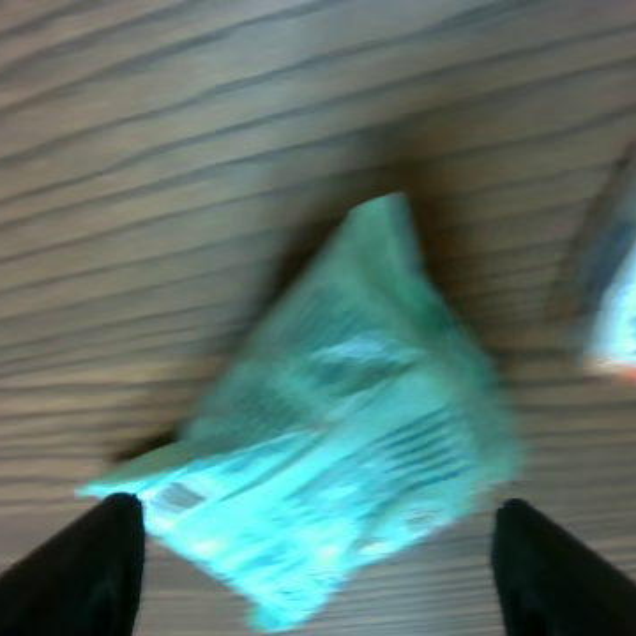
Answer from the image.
In the gripper's forward direction, the gap from the tips to the crinkled pale-green plastic packet measures 3.4 centimeters.
The sideways correction needed to align the end effector with the crinkled pale-green plastic packet is 0.5 centimeters right.
